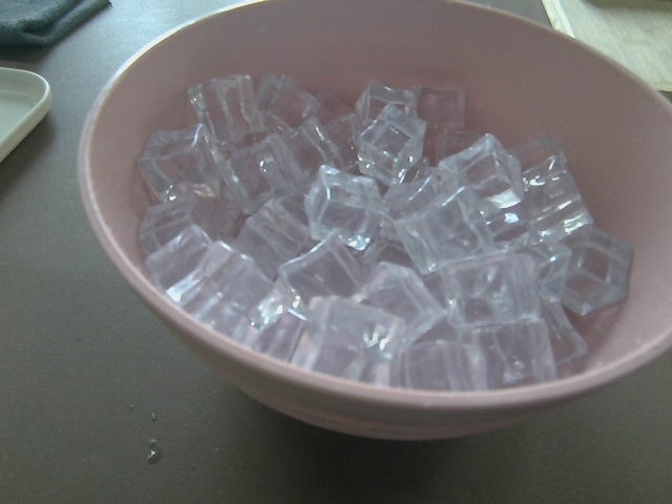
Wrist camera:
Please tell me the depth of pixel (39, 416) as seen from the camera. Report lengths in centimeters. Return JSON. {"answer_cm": 19.1}
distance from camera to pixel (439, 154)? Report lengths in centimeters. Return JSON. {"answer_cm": 24.2}
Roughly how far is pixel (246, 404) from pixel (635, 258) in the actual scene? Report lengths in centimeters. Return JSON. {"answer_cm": 15.8}
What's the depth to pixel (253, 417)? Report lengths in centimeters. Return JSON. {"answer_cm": 19.5}
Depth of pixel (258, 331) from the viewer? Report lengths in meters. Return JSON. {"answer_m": 0.139}
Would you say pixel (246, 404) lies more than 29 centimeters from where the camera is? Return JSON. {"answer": false}
